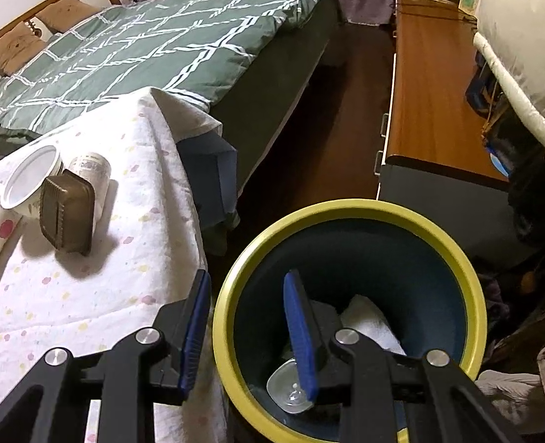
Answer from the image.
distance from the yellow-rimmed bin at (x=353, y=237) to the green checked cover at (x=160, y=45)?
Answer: 113.2 cm
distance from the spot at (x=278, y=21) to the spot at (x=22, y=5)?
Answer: 226.7 cm
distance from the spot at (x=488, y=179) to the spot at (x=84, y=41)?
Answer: 230.6 cm
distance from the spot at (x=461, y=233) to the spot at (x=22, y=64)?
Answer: 253.1 cm
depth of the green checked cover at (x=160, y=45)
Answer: 100.5 cm
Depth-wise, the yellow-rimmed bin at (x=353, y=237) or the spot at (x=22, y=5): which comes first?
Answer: The yellow-rimmed bin at (x=353, y=237)
